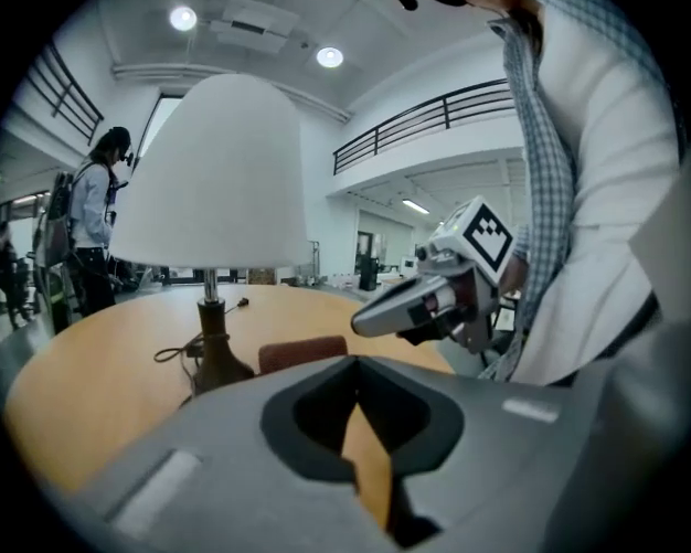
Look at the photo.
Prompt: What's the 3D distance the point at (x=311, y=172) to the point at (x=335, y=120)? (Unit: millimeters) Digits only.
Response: 1657

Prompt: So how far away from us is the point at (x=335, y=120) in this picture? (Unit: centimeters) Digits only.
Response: 328.4

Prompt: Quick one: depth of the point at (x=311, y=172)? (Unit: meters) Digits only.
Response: 3.394

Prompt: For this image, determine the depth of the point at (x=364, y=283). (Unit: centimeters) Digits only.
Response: 442.5

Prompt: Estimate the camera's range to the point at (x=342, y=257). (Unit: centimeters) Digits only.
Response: 429.0

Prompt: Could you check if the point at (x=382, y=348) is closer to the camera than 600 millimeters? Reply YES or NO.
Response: YES

